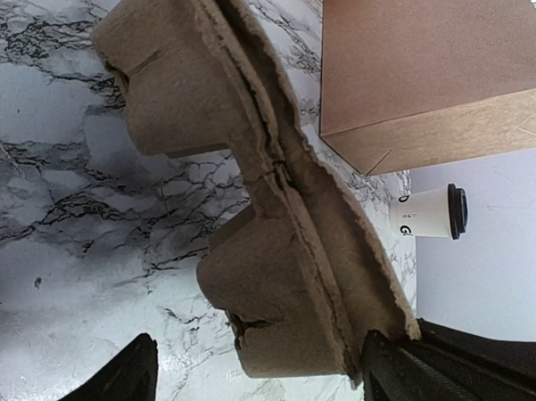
Hand placement for shoving the cup away from the gripper: left or right side of it, from the camera's view?

left

Would lifting the cup straight up in the picture leave it on the right side of the image?

yes

Sweeping your eyes across from the left edge, would the black lid be seen after or before the midpoint?

after

If a spotlight crossed the photo starting at the left edge, would it light the black lid after or before lighting the centre?

after

